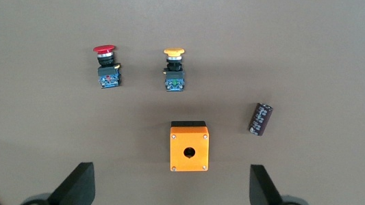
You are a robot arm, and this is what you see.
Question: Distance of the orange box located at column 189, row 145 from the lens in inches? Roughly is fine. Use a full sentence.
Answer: The distance from the camera to the orange box located at column 189, row 145 is 19 in.

